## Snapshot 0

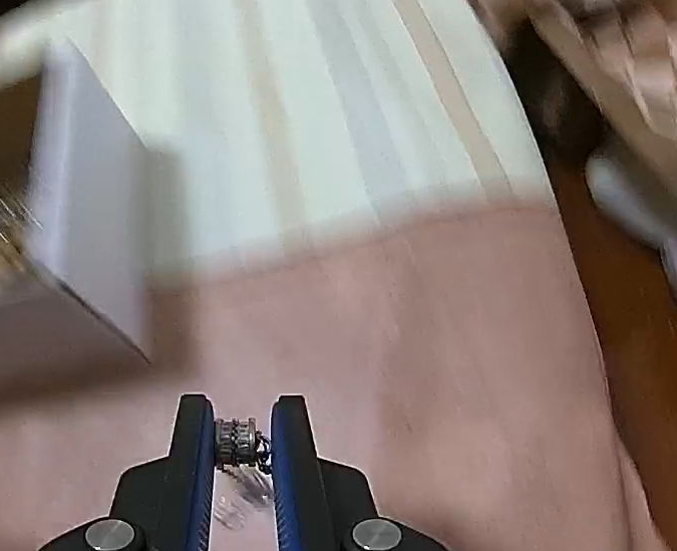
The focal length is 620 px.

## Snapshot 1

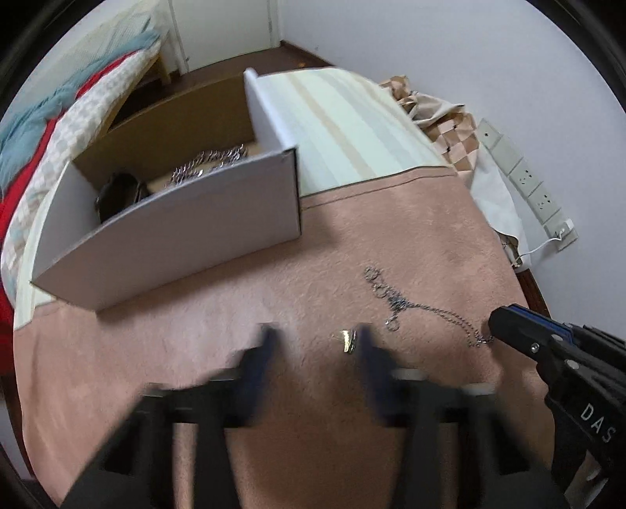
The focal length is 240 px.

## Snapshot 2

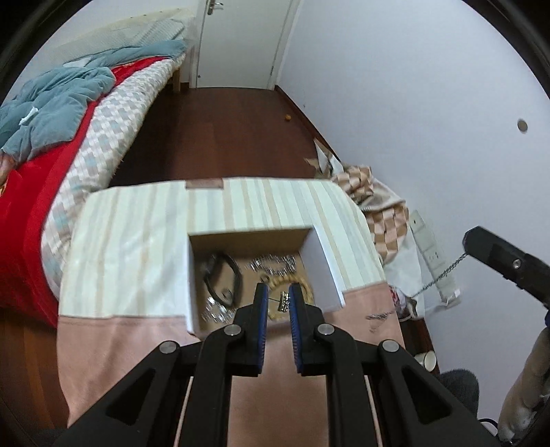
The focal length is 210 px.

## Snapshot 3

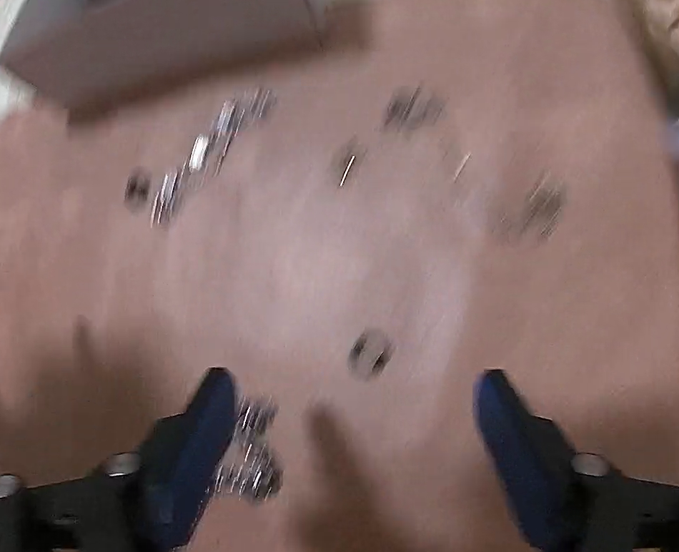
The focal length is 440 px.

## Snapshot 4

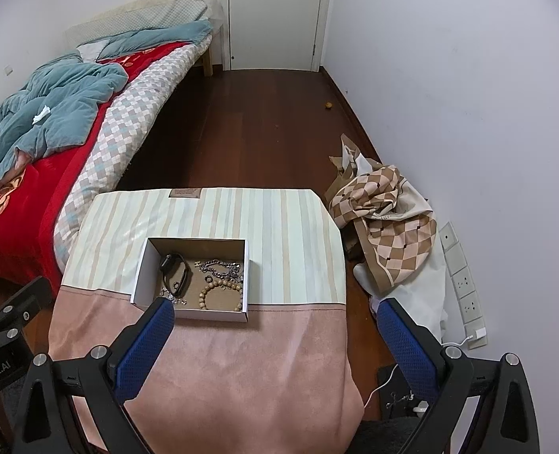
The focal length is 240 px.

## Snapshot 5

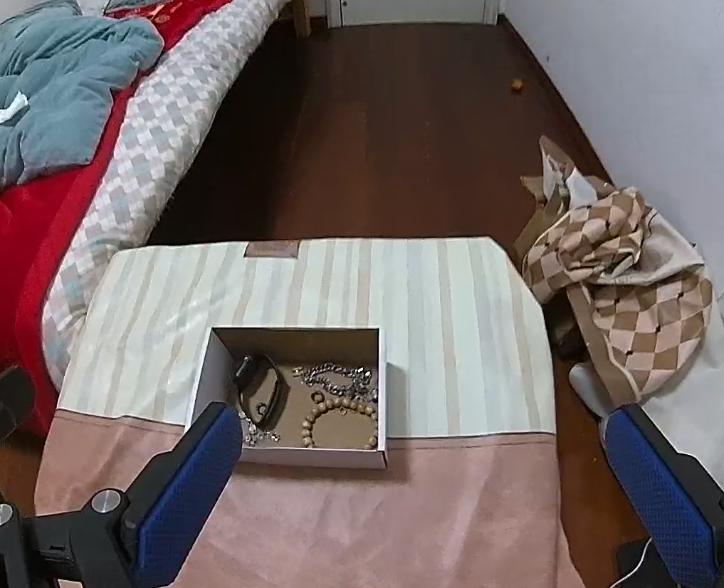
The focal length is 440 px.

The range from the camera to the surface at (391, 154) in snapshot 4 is 106.6 centimetres.
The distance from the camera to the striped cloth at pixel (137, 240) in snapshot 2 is 28.1 centimetres.
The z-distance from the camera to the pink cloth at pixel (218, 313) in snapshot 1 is 13.0 centimetres.
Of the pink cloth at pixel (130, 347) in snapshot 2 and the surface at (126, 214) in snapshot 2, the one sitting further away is the surface at (126, 214) in snapshot 2.
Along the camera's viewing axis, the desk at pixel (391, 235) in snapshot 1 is 15.1 centimetres out.
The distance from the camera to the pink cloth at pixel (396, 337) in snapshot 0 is 21.6 centimetres.
